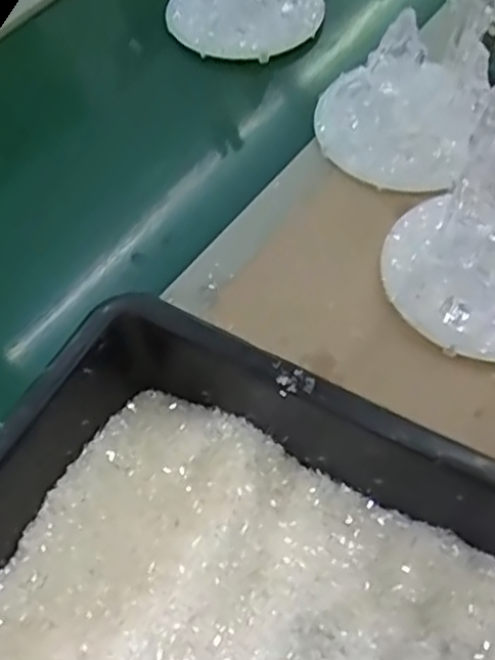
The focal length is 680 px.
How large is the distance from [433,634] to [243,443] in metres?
0.122

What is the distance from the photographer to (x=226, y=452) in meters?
0.326

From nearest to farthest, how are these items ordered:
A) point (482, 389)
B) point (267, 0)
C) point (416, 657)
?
point (416, 657), point (482, 389), point (267, 0)

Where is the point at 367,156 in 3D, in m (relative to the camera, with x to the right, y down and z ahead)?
(0.083, -0.118, 0.489)

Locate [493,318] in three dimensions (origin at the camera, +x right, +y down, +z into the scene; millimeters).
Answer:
(144, -5, 405)

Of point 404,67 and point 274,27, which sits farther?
point 274,27

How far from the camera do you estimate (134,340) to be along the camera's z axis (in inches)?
12.77

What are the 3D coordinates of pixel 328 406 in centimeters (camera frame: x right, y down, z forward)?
(3.4, 3.3, 28.7)

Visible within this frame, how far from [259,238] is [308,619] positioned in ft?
0.803

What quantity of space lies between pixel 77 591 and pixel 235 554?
7.5 cm

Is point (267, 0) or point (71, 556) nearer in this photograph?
point (71, 556)

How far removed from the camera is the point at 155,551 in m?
0.313

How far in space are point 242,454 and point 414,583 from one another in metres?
0.098

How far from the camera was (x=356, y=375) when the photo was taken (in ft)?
1.331

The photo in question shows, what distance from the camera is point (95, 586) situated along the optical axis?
0.302m

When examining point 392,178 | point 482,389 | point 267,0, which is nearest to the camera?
point 482,389

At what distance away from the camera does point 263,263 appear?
443 millimetres

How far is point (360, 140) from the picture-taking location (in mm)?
490

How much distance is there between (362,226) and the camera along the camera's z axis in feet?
1.510

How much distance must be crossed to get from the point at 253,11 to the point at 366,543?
1.436 feet

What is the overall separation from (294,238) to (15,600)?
27.5 cm

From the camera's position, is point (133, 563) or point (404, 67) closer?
point (133, 563)

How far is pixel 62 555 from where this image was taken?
1.001 feet
